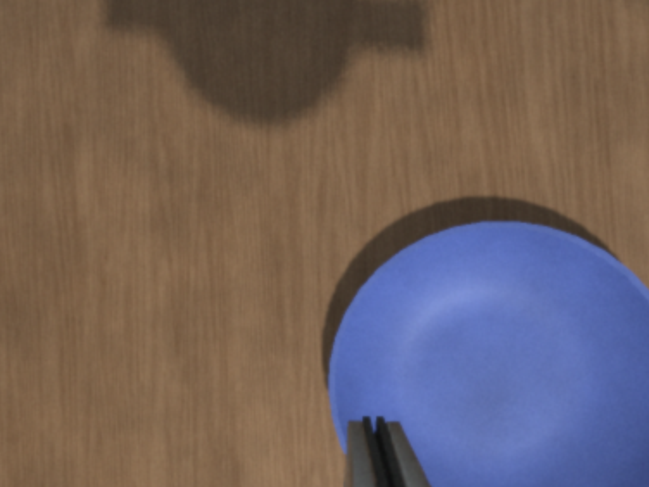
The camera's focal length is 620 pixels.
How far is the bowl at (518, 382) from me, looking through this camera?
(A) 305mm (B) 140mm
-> (A) 305mm
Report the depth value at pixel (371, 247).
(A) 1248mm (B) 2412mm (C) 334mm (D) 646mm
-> (C) 334mm
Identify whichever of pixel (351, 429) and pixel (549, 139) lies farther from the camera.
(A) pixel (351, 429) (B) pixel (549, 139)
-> (B) pixel (549, 139)
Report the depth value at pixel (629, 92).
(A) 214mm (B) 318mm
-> (B) 318mm
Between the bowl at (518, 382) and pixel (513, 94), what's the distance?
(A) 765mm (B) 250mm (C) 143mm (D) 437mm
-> (C) 143mm
